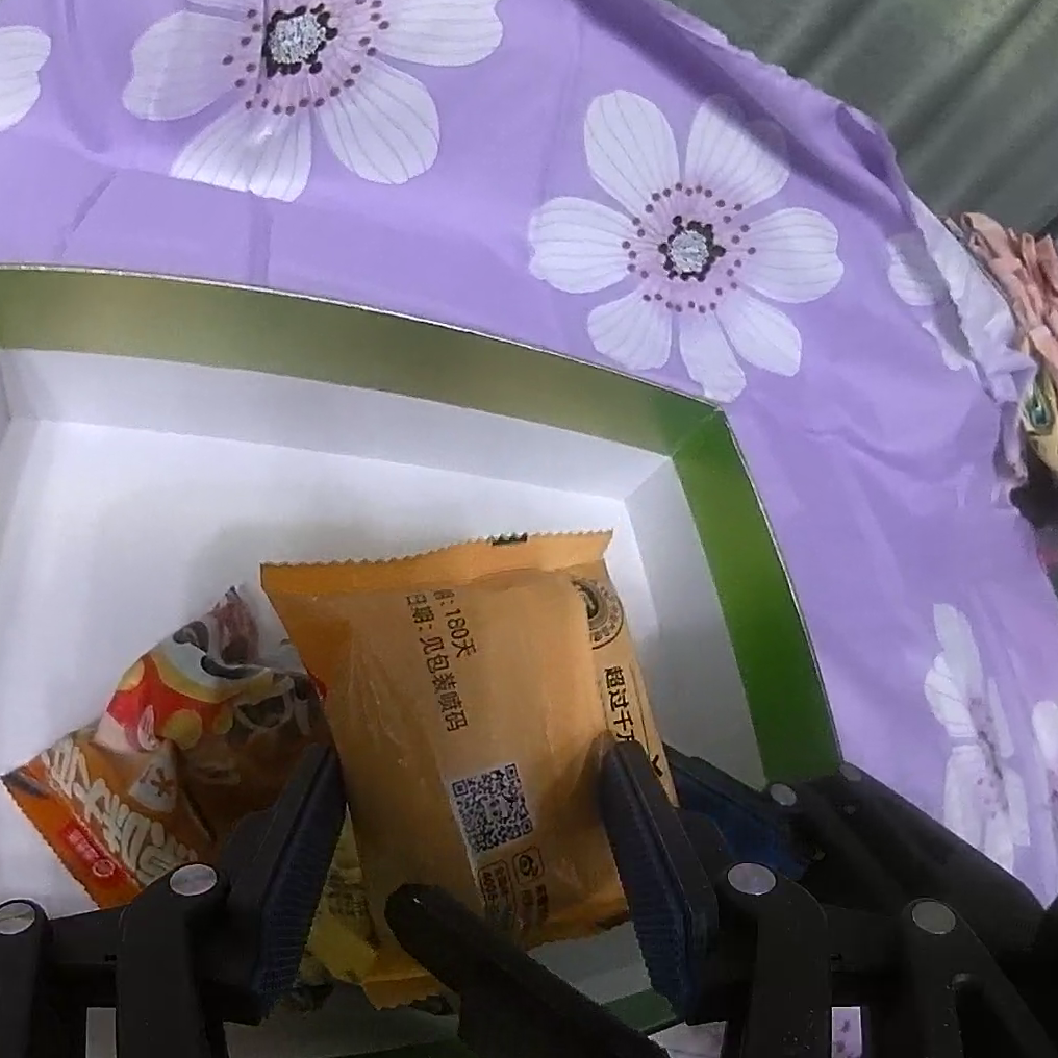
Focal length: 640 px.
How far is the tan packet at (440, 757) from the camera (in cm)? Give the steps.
Real span ≈ 4.9 cm
Edges: (347, 781), (603, 717)
Span in the image = sqrt((603 - 347)^2 + (781 - 717)^2) = 264 px
Depth = focal length * real span / span in the image = 640 * 4.9 / 264 = 11.9 cm
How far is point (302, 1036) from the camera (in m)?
0.131
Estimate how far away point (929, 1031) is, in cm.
4.3
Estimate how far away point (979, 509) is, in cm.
54.1
